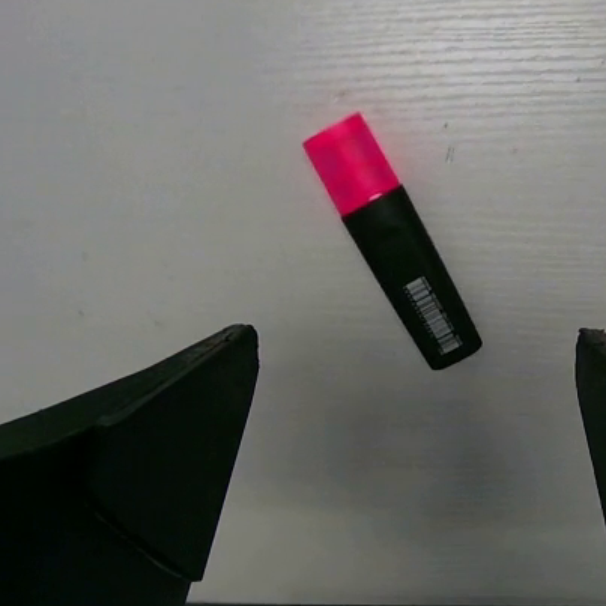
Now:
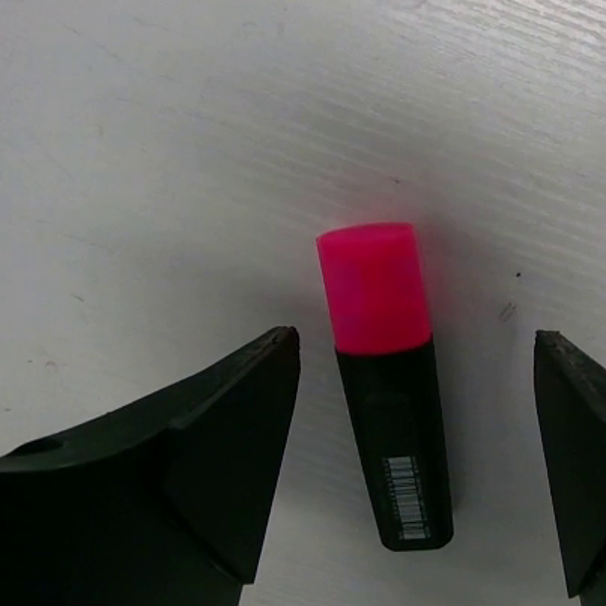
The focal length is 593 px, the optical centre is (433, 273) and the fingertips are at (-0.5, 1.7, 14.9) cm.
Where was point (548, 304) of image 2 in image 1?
[475, 139]
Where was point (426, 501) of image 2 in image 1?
[447, 313]
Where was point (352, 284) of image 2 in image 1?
[333, 162]
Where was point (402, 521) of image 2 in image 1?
[436, 337]
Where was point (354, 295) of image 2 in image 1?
[337, 169]
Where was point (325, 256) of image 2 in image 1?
[310, 152]
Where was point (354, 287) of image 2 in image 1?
[335, 163]
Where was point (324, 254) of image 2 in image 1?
[309, 152]
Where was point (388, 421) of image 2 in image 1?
[394, 252]
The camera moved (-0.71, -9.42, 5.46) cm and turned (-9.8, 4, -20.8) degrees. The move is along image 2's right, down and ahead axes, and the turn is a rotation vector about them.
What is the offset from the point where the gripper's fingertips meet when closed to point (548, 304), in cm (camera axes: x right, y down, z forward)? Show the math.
Same point in image 1: (475, 139)
Lens distortion: small
Corrected for the turn = (475, 139) rotated by (9.8, -4, 20.8) degrees = (501, 48)
Disparity in y = 48 − 304 = -256 px
Pixels from centre = 48 − 273 = -225 px
Depth = (focal length × move down − pixels from centre × move ahead) ÷ disparity = (593 × (-9.42) − (-225) × 5.46) ÷ (-256) = (-5586.06 − (-1228.5)) ÷ (-256) = -4357.56 ÷ (-256) = 17.0 cm
Right of the camera = (x − centre x) × depth ÷ focal length = (548 − 433) × 17.0 ÷ 593 = 3.3 cm
Down from the camera = (y − centre y) × depth ÷ focal length = (304 − 273) × 17.0 ÷ 593 = 0.9 cm
Offset = (right, down, depth) − fingertips = (3.3, 0.9, 17.0) − (-0.5, 1.7, 14.9) = (3.8, -0.8, 2.1) cm
Between the fingers? no
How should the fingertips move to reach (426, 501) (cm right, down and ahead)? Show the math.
Same point in image 1: (447, 313)
Lens distortion: small
Corrected for the turn = (447, 313) rotated by (9.8, -4, 20.8) degrees = (409, 208)
Disparity in y = 208 − 501 = -293 px
Pixels from centre = 208 − 273 = -65 px
Depth = (focal length × move down − pixels from centre × move ahead) ÷ disparity = (593 × (-9.42) − (-65) × 5.46) ÷ (-293) = (-5586.06 − (-354.9)) ÷ (-293) = -5231.16 ÷ (-293) = 17.9 cm
Right of the camera = (x − centre x) × depth ÷ focal length = (426 − 433) × 17.9 ÷ 593 = -0.2 cm
Down from the camera = (y − centre y) × depth ÷ focal length = (501 − 273) × 17.9 ÷ 593 = 6.9 cm
Offset = (right, down, depth) − fingertips = (-0.2, 6.9, 17.9) − (-0.5, 1.7, 14.9) = (0.3, 5.2, 3.0) cm
Between the fingers? no
